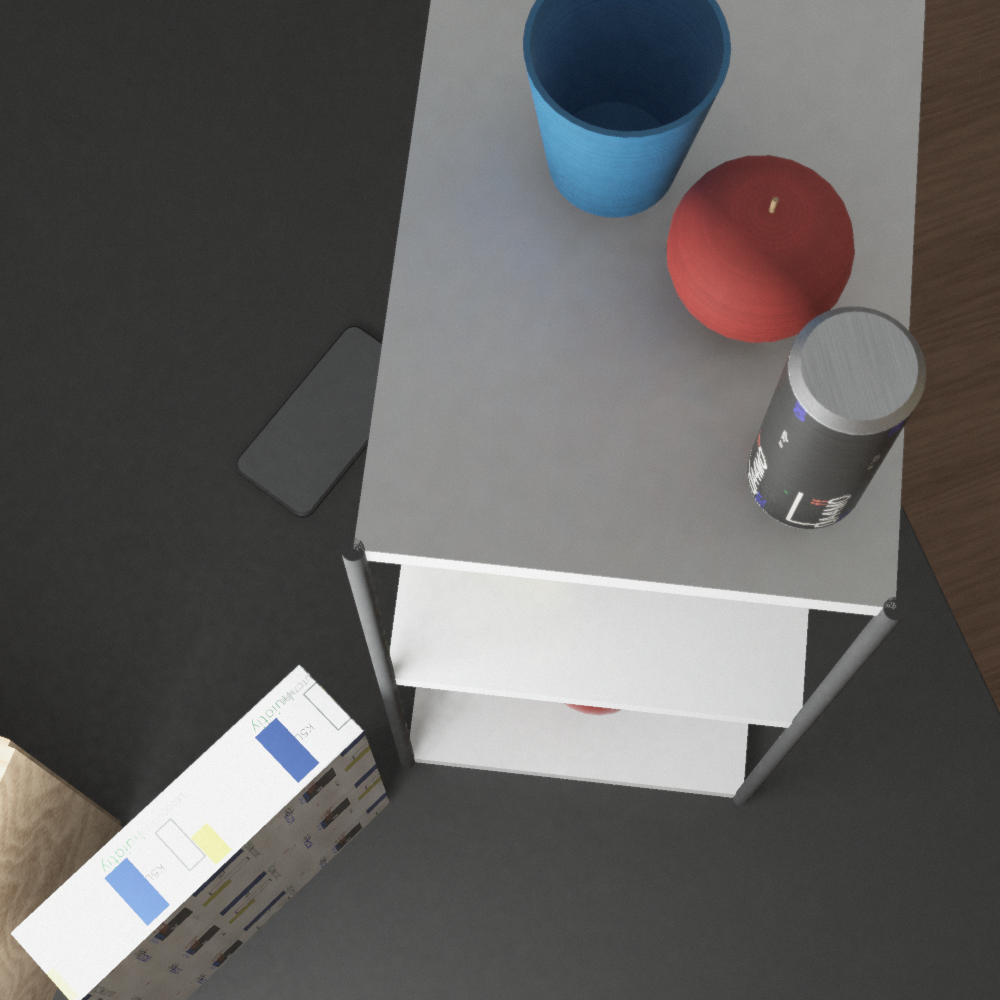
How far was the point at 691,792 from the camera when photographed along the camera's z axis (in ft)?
4.429

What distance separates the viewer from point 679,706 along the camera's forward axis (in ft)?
3.560

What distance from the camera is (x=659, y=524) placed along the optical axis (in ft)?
2.753

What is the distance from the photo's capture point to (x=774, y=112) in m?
0.902

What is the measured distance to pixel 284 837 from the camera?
3.740ft

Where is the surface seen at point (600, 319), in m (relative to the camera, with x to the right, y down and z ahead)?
(0.047, -0.084, 0.869)

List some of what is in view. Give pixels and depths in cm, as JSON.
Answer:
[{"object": "can", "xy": [834, 415], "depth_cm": 71.3}, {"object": "cup", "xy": [622, 90], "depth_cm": 89.1}]

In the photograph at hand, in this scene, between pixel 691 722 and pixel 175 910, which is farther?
pixel 691 722

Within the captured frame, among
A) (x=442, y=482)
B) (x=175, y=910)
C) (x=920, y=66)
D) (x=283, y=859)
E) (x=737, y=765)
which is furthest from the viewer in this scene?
(x=737, y=765)

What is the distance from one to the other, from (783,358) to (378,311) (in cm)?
64.9

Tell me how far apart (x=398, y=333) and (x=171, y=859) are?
0.368 m

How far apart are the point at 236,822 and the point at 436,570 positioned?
0.611 feet

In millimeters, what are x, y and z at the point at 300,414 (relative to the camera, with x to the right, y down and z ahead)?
(-153, -65, 1432)

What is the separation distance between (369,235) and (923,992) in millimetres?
707

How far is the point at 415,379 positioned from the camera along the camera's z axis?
33.86 inches

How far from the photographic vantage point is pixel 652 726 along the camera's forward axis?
4.435 ft

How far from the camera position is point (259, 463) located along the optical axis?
55.88 inches
